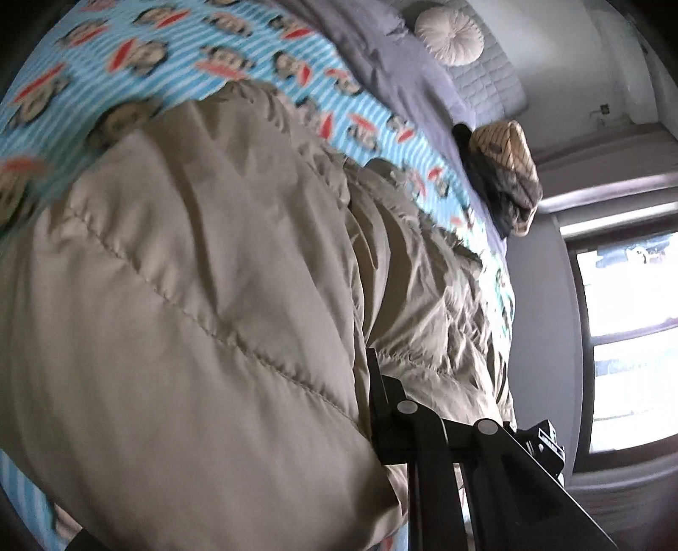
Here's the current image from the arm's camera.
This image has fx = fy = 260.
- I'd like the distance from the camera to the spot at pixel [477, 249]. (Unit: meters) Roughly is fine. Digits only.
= 0.62
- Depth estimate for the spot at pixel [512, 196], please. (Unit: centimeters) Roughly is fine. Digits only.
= 72
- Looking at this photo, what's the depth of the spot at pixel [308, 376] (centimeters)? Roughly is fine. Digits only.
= 8
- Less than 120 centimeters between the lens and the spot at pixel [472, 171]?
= yes
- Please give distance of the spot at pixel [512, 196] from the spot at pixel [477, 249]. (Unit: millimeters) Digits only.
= 321
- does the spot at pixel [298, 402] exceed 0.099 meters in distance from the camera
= no
